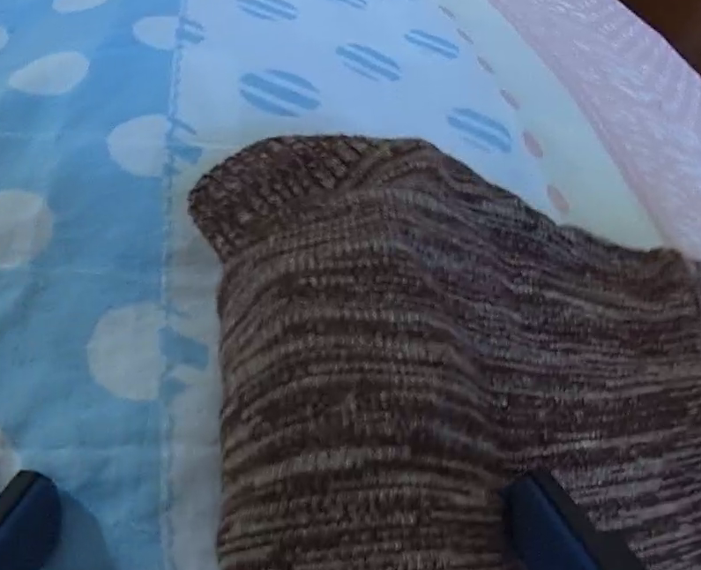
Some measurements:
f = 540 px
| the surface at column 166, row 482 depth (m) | 0.106 |
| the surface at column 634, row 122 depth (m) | 0.316 |
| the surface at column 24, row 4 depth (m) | 0.201 |
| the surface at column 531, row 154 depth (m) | 0.233 |
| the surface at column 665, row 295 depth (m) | 0.153 |
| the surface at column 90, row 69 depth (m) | 0.177 |
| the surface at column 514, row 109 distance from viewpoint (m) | 0.255 |
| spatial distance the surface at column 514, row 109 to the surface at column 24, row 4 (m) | 0.247 |
